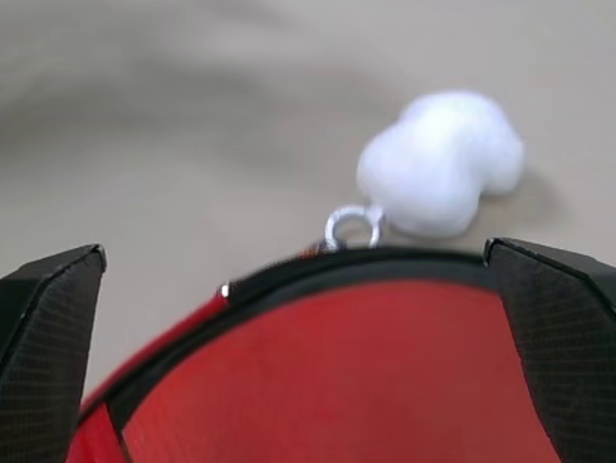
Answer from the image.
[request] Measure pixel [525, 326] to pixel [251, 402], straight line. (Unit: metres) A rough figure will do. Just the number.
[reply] 0.09
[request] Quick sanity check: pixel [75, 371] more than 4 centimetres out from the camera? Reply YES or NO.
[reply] YES
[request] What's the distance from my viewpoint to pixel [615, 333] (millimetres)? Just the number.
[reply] 75
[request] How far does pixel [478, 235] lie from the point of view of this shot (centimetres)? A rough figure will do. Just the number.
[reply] 27
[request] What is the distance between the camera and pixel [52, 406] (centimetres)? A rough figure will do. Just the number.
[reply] 7
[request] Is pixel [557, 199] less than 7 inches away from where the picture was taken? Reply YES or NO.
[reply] NO
